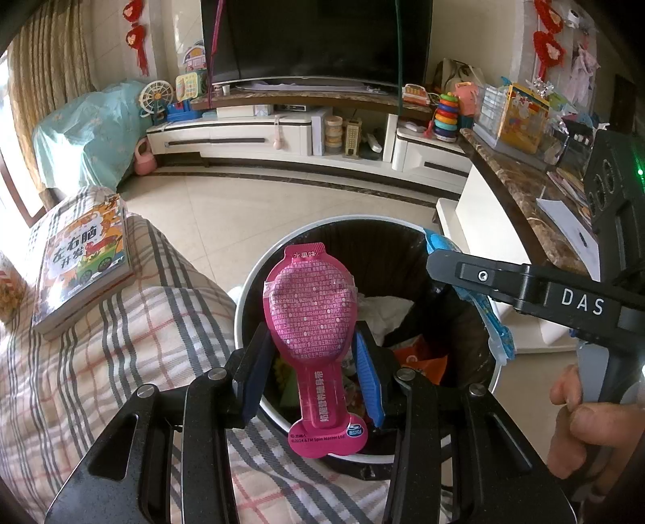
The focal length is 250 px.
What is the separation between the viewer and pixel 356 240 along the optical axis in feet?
0.770

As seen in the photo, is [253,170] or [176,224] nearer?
[176,224]

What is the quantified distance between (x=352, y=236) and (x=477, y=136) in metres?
0.805

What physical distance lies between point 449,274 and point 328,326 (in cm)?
7.3

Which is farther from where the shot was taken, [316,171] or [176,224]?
[316,171]

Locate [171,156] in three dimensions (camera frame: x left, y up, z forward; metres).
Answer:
(0.931, 0.731, 1.370)

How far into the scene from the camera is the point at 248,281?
17.9cm

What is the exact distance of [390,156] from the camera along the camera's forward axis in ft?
3.678

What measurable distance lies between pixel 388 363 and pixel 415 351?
168 mm

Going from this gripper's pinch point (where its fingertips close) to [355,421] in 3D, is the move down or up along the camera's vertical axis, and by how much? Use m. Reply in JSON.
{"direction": "down", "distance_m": 0.034}

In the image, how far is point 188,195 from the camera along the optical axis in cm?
120.6

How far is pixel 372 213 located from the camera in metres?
1.069

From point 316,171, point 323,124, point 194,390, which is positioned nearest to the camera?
point 194,390

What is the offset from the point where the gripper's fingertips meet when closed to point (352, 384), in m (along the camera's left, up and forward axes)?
(-0.039, -0.075, 0.078)

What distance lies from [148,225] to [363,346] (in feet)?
1.024

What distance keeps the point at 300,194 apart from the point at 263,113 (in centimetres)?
48.9

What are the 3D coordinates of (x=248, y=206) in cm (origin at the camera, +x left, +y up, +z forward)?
(29.1, 27.8, 112.1)

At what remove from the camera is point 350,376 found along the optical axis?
217 millimetres

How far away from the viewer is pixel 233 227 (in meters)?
1.025

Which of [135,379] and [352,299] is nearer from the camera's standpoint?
[352,299]

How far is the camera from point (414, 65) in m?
0.809

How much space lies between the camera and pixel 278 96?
3.288 ft

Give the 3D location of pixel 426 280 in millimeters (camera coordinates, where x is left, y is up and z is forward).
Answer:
(-117, -15, 231)

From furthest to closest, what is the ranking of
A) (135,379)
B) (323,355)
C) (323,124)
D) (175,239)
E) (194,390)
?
(323,124)
(175,239)
(135,379)
(323,355)
(194,390)

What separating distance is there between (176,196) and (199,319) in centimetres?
129.0

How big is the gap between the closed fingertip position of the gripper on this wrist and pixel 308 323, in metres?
0.025

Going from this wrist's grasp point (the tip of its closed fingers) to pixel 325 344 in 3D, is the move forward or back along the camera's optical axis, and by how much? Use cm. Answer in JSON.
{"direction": "back", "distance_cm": 2.7}
